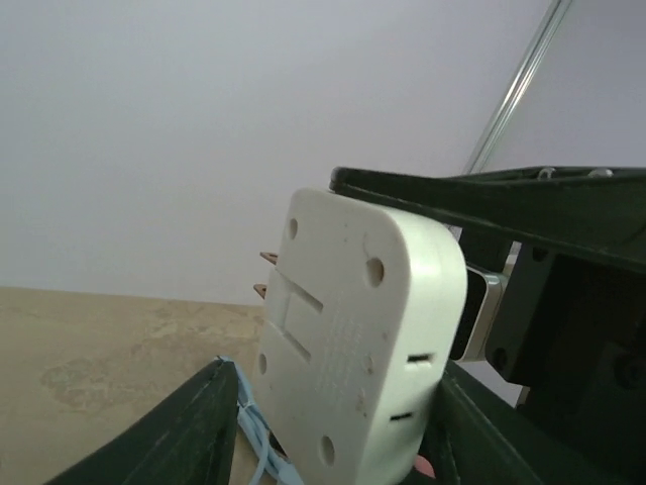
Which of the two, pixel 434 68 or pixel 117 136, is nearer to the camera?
pixel 117 136

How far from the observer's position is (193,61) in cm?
50.4

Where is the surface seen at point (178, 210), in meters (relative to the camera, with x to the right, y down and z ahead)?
(-0.218, -0.049, 0.586)

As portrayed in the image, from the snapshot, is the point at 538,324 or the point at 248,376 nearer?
the point at 538,324

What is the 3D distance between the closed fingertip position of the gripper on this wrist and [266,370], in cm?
2.1

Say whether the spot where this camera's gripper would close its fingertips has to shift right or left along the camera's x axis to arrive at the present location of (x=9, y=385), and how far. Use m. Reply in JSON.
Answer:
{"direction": "left", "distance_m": 0.316}

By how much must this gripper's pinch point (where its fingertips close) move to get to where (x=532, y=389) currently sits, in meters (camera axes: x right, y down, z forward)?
(0.067, 0.014, 0.032)

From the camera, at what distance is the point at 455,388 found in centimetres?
7.7

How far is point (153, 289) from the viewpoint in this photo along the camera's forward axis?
2.054ft

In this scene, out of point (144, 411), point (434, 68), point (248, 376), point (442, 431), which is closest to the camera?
point (442, 431)

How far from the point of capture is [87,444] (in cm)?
36.9

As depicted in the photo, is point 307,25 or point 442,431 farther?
point 307,25

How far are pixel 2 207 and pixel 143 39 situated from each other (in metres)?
0.27

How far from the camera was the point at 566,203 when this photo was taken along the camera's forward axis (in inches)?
3.15

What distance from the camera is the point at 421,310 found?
0.07 meters

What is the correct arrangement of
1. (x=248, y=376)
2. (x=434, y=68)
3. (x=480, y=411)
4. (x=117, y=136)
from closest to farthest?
(x=480, y=411) → (x=117, y=136) → (x=248, y=376) → (x=434, y=68)

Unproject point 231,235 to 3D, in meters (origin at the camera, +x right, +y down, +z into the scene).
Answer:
(-0.153, -0.013, 0.653)

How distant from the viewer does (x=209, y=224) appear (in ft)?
2.04

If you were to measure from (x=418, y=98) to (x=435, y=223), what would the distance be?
0.70m

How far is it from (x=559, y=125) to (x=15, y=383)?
928 millimetres

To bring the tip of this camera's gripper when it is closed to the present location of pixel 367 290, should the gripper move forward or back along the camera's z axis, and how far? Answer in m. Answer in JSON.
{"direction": "back", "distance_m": 0.017}

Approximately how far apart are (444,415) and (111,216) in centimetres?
56.4

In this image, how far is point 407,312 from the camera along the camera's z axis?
0.07m

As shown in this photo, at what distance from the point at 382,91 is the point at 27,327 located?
61.2cm

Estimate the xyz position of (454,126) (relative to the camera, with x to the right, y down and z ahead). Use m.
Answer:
(0.263, -0.236, 0.794)

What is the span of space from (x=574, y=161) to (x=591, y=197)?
785mm

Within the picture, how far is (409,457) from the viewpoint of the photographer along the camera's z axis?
8.6cm
